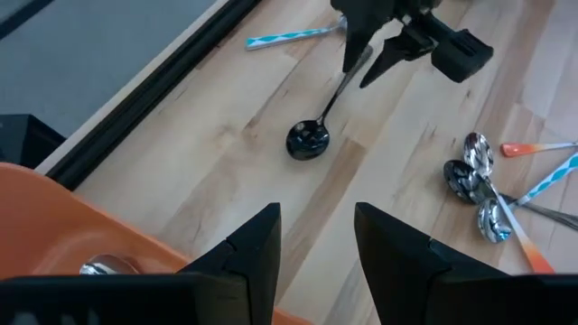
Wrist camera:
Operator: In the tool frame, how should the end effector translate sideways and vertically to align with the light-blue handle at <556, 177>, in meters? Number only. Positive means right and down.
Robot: (0.301, 0.074)
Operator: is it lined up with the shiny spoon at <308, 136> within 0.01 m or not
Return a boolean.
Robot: False
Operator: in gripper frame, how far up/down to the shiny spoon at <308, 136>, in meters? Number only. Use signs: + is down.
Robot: 0.021
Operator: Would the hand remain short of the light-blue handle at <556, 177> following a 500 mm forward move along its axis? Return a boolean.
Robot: False
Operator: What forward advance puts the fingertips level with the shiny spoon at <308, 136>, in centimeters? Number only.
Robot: 20.3
